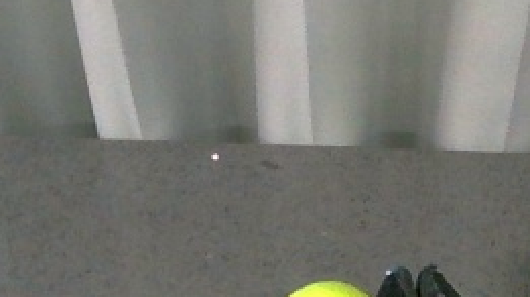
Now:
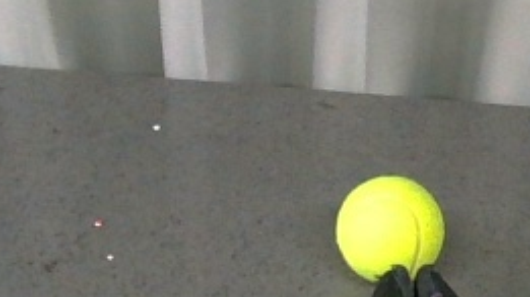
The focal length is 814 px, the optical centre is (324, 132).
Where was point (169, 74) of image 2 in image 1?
[102, 134]
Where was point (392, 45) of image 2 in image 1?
[340, 95]
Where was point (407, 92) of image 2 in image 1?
[359, 142]
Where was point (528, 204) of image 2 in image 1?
[488, 279]
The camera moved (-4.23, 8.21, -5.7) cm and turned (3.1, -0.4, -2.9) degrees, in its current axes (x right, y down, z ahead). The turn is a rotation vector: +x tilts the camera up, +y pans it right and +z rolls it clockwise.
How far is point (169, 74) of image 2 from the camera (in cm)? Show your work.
Match in image 1: (102, 134)
Lens distortion: small
Corrected for the turn = (102, 134) rotated by (-3.1, 0.4, 2.9) degrees = (107, 167)
Shift in y = 167 - 74 = 93 px
Pixels from centre = 167 - 132 = 35 px
Depth = (focal length * move down - pixels from centre * move ahead) / shift = (814 * 8.21 - 35 * (-5.7)) / 93 = (6682.94 - (-199.5)) / 93 = 6882.44 / 93 = 74.0 cm
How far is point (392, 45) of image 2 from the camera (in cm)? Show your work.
Match in image 1: (340, 95)
Lens distortion: small
Corrected for the turn = (340, 95) rotated by (-3.1, 0.4, 2.9) degrees = (346, 140)
Shift in y = 140 - 45 = 95 px
Pixels from centre = 140 - 132 = 8 px
Depth = (focal length * move down - pixels from centre * move ahead) / shift = (814 * 8.21 - 8 * (-5.7)) / 95 = (6682.94 - (-45.6)) / 95 = 6728.54 / 95 = 70.8 cm
